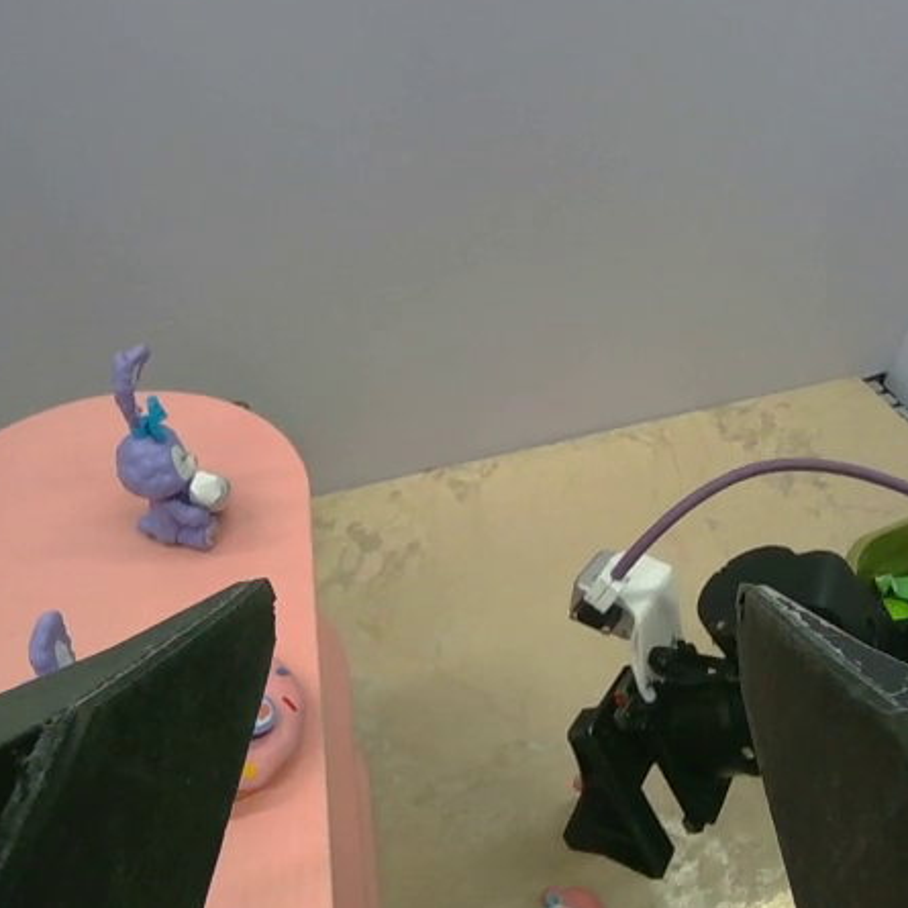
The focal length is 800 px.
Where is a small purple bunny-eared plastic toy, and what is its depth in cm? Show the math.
Location: (158, 470)
Endpoints: (114, 391), (210, 550)
Apparent size = sqrt((210 - 114)^2 + (550 - 391)^2) = 186 px
True size ≈ 8.2 cm
Depth = focal length * true size / apparent size = 800 * 8.2 / 186 = 35.3 cm
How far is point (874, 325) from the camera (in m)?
1.042
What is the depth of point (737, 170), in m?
0.799
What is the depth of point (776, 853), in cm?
63.0
